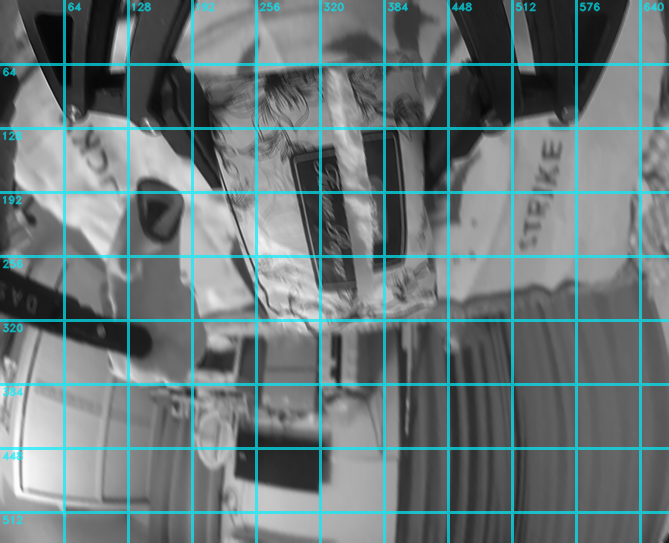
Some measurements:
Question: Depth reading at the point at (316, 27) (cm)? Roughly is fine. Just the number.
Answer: 21

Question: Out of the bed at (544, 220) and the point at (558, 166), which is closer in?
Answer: point at (558, 166)

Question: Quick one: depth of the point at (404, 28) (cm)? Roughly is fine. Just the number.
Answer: 21

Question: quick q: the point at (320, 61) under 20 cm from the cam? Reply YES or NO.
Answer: NO.

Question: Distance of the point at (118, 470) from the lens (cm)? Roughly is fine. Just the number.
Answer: 159

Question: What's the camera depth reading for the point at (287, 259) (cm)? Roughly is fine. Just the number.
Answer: 11

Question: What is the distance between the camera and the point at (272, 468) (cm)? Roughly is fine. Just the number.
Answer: 184

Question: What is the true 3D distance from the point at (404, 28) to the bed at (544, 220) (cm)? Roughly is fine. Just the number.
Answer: 40

